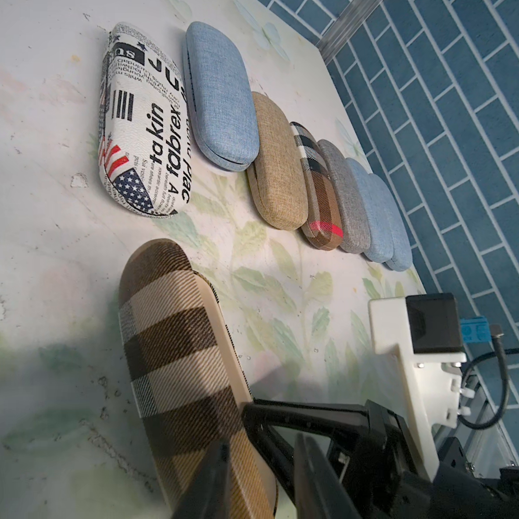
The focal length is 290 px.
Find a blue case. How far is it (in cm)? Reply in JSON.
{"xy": [220, 105], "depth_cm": 26.2}
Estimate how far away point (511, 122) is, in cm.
49.0
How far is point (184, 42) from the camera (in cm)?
29.8
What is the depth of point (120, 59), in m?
0.206
